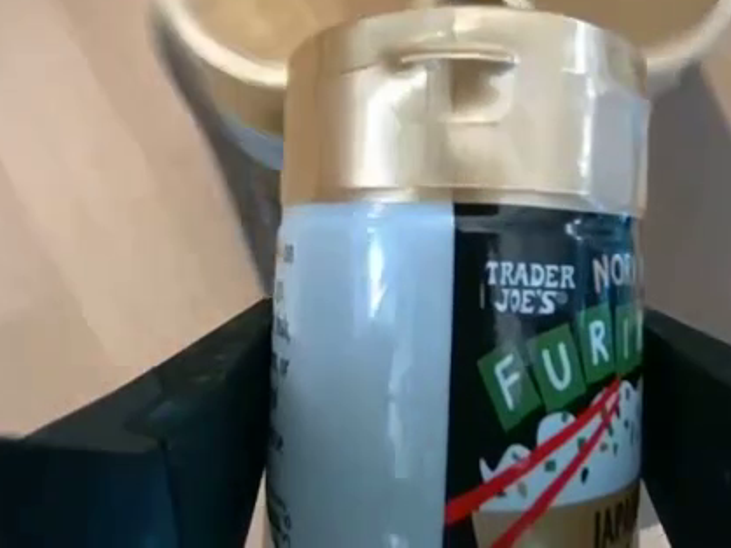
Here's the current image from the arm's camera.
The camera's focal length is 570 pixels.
To line the gripper up with the tan flip lid near (469, 137) in its own frame, it must move 4.1 centimeters up.
The estimated depth of the tan flip lid near (469, 137) from the camera is 7.1 centimeters.
